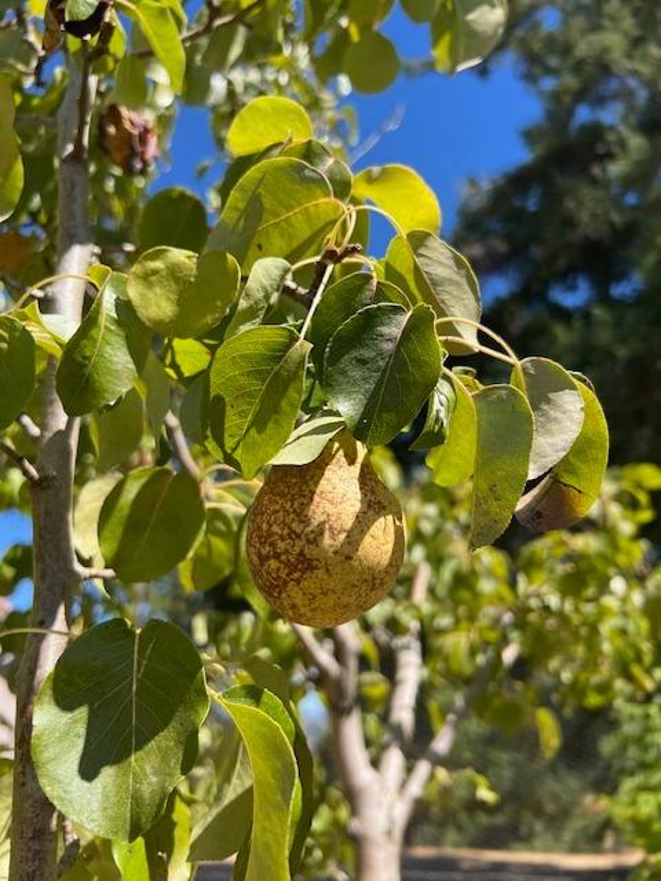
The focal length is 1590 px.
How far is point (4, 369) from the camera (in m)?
0.63
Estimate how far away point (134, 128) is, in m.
0.94
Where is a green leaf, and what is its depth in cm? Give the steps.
Location: (120, 726)
Opposite edges: (87, 828), (150, 621)
Size in the image = √((150 − 87)² + (828 − 621)²) = 216 px
Actual size ≈ 8.3 cm
Distance from the camera = focal length × actual size ÷ size in the image = 1590 × 8.3 ÷ 216 = 61.1 cm
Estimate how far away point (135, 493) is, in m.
0.73
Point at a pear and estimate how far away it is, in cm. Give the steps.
Location: (325, 537)
Opposite edges: (310, 625), (344, 432)
Size in the image = √((344 − 310)² + (625 − 432)²) = 196 px
Actual size ≈ 8.0 cm
Distance from the camera = focal length × actual size ÷ size in the image = 1590 × 8.0 ÷ 196 = 64.9 cm
